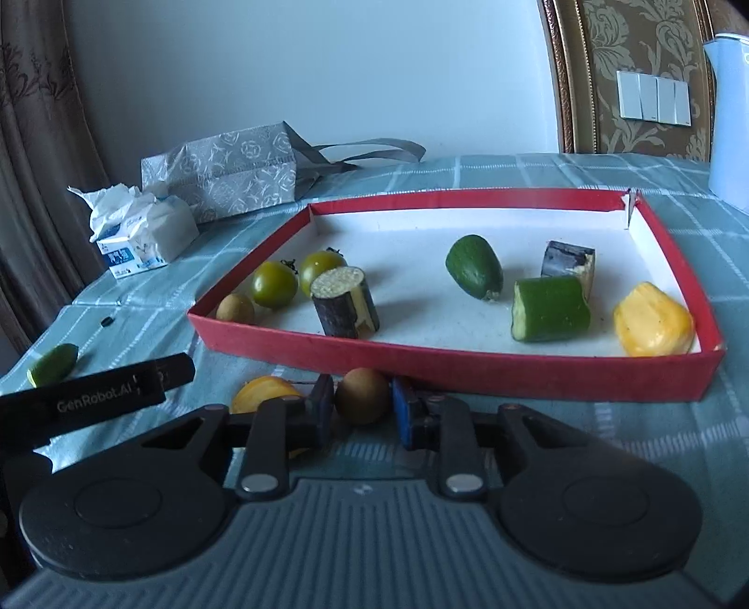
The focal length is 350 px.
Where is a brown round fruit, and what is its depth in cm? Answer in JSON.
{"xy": [363, 394], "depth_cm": 13.8}
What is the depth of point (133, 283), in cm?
39.4
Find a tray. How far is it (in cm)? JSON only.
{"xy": [440, 337], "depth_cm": 19.4}
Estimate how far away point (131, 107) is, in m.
0.73
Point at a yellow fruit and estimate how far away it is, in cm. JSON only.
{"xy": [651, 324], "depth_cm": 12.7}
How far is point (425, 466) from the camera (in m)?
0.13
